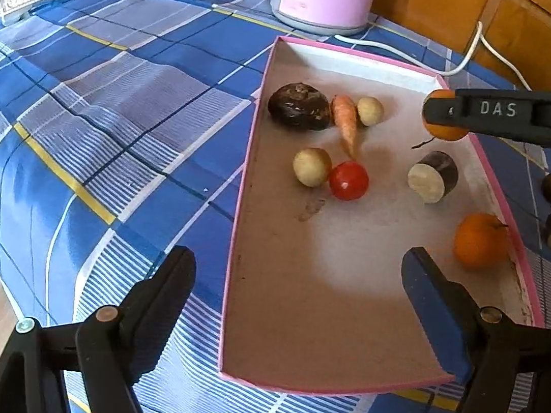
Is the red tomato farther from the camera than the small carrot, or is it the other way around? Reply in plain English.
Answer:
Of the red tomato and the small carrot, the one sitting further away is the small carrot.
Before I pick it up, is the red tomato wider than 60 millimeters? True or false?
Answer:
False.
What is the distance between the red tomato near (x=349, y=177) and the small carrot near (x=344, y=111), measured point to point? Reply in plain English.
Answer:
The segment joining the red tomato near (x=349, y=177) and the small carrot near (x=344, y=111) has a length of 75 millimeters.
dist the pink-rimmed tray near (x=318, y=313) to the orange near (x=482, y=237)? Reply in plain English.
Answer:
From the pink-rimmed tray near (x=318, y=313) to the orange near (x=482, y=237) it is 111 millimeters.
